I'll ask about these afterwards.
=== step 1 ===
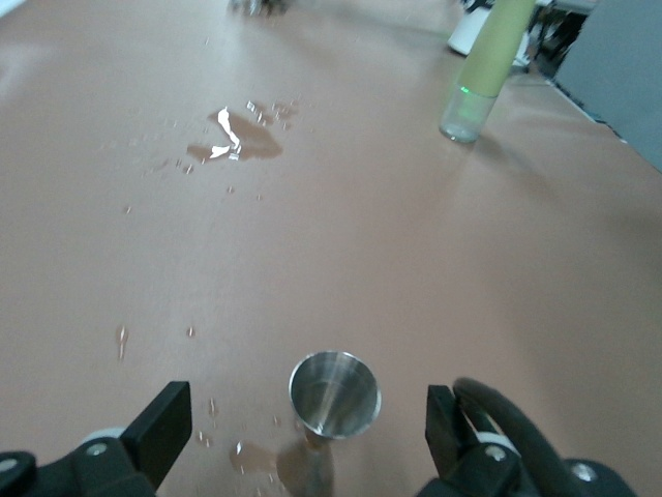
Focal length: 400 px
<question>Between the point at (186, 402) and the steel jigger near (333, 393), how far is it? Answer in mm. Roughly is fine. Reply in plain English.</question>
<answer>A string stretched from the steel jigger near (333, 393) to the point at (186, 402) would measure 98 millimeters.</answer>
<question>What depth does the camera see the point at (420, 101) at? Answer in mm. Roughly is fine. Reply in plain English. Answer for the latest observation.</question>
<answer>Seen from the camera, the point at (420, 101) lies at a depth of 788 millimeters.</answer>
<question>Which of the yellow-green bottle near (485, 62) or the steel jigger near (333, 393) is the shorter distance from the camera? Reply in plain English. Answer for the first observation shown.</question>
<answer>From the camera's viewpoint, the closer of the yellow-green bottle near (485, 62) and the steel jigger near (333, 393) is the steel jigger.</answer>
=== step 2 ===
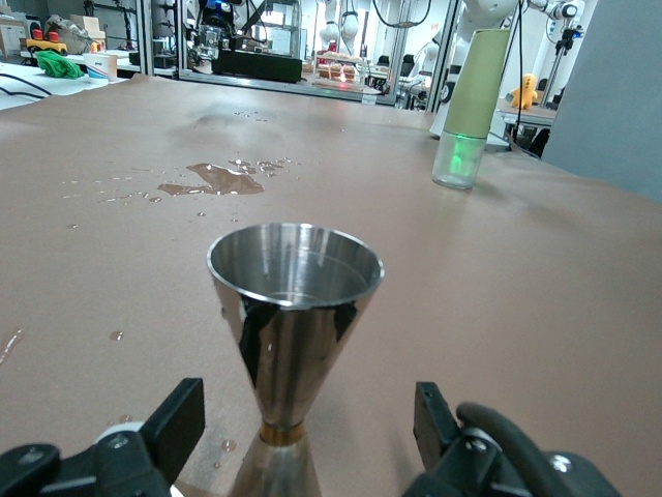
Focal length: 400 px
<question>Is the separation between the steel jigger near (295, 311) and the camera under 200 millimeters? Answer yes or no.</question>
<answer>Yes.</answer>
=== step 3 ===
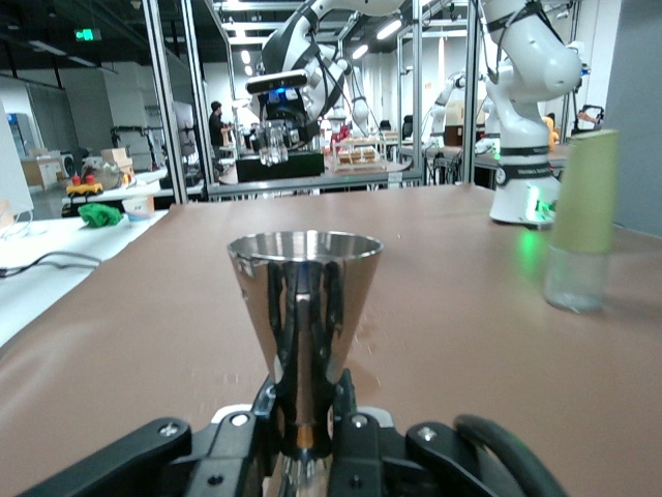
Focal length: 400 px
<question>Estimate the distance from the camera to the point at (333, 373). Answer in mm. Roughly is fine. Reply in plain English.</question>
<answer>In this image, the depth of the point at (333, 373) is roughly 120 millimeters.</answer>
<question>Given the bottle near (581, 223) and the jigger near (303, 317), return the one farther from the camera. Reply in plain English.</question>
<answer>Of the bottle near (581, 223) and the jigger near (303, 317), the one sitting further away is the bottle.</answer>
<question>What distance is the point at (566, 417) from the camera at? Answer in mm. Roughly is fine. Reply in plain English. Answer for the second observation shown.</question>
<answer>As far as I can tell, the point at (566, 417) is 232 millimeters from the camera.</answer>
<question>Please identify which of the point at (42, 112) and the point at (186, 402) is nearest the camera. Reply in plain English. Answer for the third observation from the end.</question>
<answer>From the camera's viewpoint, the closer of the point at (42, 112) and the point at (186, 402) is the point at (186, 402).</answer>
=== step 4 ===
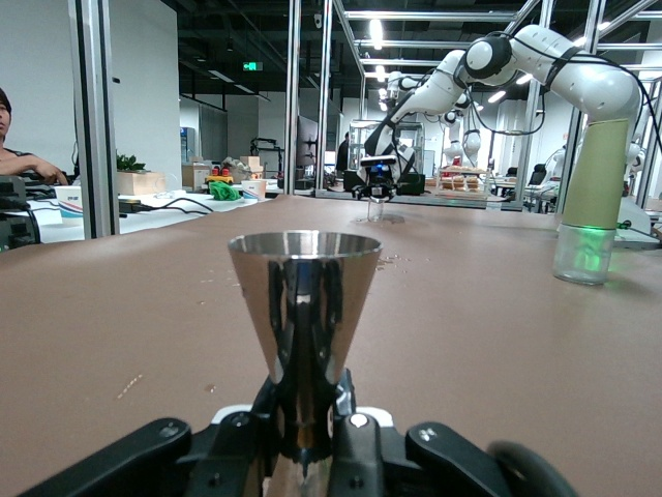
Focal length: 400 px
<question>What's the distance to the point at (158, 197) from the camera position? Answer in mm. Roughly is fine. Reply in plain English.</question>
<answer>Along the camera's viewing axis, the point at (158, 197) is 1580 millimeters out.</answer>
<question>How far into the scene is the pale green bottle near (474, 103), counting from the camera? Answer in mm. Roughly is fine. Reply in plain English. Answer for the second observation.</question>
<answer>The pale green bottle near (474, 103) has a depth from the camera of 605 millimeters.</answer>
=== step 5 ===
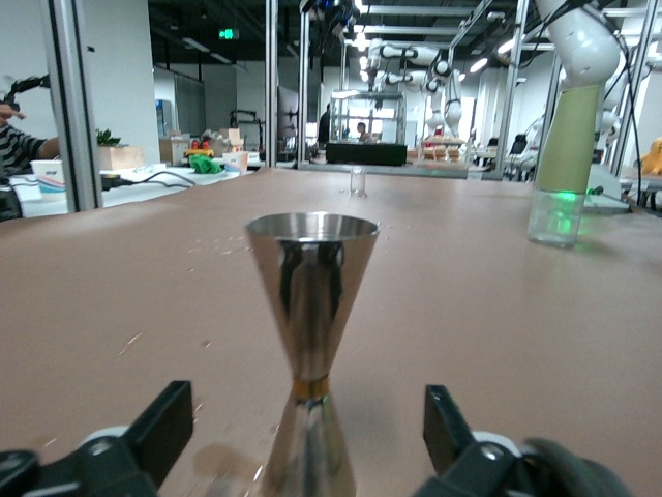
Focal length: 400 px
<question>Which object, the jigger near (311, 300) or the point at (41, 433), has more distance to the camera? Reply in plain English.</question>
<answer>In this photo, of the jigger near (311, 300) and the point at (41, 433), the more distant one is the point at (41, 433).</answer>
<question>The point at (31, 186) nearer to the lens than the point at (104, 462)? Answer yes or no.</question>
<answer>No.</answer>
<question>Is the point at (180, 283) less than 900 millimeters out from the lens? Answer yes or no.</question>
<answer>Yes.</answer>
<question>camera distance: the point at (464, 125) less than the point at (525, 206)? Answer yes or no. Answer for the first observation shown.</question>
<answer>No.</answer>
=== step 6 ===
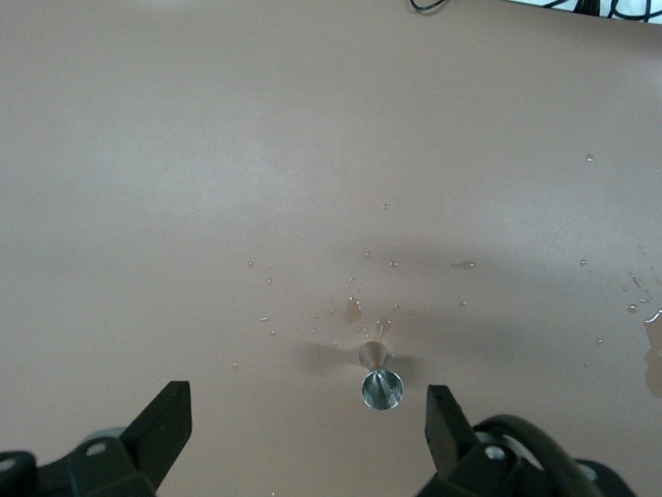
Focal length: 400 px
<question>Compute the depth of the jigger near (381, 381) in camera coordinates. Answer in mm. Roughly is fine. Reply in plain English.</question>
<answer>The distance from the camera to the jigger near (381, 381) is 471 millimeters.</answer>
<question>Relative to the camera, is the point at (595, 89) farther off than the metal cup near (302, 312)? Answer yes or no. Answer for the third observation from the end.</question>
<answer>Yes.</answer>
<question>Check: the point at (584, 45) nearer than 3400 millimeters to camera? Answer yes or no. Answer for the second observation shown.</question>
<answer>Yes.</answer>
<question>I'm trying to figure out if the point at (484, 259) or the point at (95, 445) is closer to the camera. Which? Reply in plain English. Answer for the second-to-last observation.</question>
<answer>Between the point at (484, 259) and the point at (95, 445), the one closer to the camera is the point at (95, 445).</answer>
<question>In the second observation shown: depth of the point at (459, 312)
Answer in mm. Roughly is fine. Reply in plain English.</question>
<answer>The point at (459, 312) lies at roughly 318 millimeters from the camera.</answer>
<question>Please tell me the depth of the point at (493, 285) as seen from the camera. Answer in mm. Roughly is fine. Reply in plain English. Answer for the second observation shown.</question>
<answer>Relative to the camera, the point at (493, 285) sits at a depth of 368 millimeters.</answer>
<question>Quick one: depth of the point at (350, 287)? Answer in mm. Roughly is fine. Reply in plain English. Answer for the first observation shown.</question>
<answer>The point at (350, 287) lies at roughly 416 millimeters from the camera.</answer>
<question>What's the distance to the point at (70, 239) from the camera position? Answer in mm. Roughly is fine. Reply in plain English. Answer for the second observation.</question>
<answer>Relative to the camera, the point at (70, 239) sits at a depth of 339 millimeters.</answer>
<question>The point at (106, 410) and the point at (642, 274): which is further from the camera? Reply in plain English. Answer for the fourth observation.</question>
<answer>Between the point at (106, 410) and the point at (642, 274), the greater distance from the camera belongs to the point at (642, 274).</answer>
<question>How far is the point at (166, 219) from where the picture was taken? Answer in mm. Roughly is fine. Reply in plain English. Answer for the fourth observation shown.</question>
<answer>Along the camera's viewing axis, the point at (166, 219) is 1072 millimeters out.</answer>
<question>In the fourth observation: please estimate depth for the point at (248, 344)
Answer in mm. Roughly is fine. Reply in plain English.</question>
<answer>From the lens, the point at (248, 344) is about 340 millimeters away.</answer>
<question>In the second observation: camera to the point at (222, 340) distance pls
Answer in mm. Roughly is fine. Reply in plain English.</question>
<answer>As far as I can tell, the point at (222, 340) is 252 millimeters from the camera.</answer>
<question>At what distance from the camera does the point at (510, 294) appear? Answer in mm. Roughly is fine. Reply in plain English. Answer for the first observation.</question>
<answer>The camera is separated from the point at (510, 294) by 455 millimeters.</answer>
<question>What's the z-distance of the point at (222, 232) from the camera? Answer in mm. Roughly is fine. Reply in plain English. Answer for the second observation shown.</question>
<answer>The point at (222, 232) is at a depth of 392 millimeters.</answer>
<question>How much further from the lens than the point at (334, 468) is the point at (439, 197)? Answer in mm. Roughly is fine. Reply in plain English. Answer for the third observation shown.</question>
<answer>Relative to the camera, the point at (439, 197) is deeper than the point at (334, 468) by 1318 millimeters.</answer>
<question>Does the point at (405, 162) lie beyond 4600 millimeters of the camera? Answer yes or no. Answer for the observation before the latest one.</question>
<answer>No.</answer>
